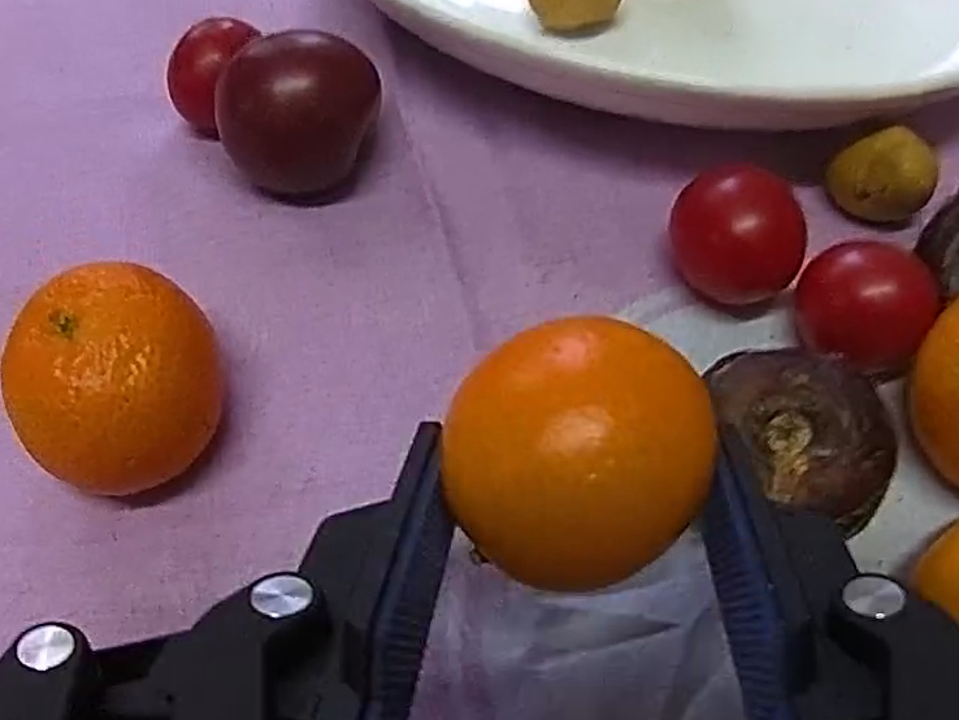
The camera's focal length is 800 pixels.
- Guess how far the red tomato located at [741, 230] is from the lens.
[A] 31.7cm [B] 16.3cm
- B
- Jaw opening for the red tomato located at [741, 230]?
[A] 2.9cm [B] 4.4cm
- A
